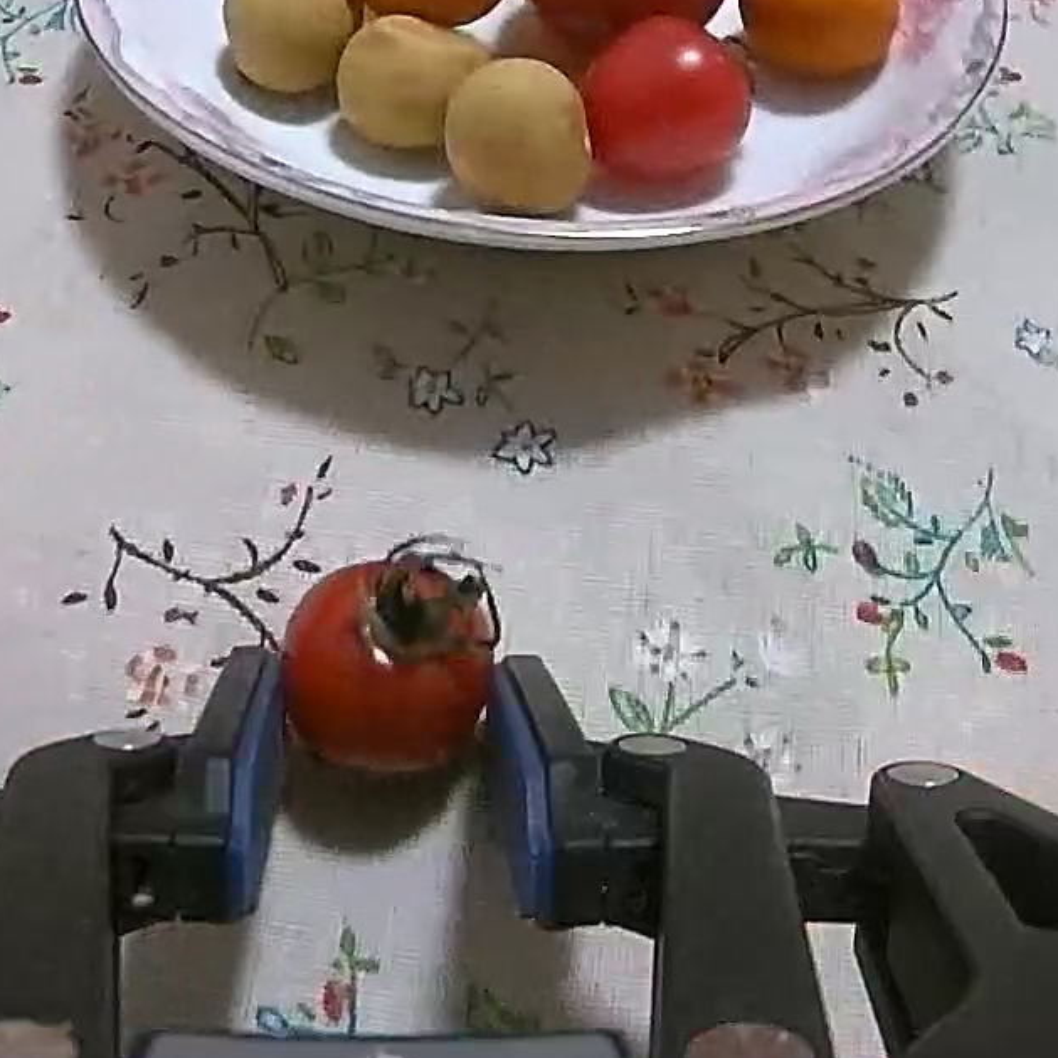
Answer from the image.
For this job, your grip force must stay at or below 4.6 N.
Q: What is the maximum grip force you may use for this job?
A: 4.6 N
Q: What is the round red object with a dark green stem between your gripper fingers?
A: A tomato
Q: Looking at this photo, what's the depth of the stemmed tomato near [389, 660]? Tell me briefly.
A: The depth at the stemmed tomato near [389, 660] is 0.141m.
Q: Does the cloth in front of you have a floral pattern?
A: Yes, it does
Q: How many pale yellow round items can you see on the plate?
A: Three
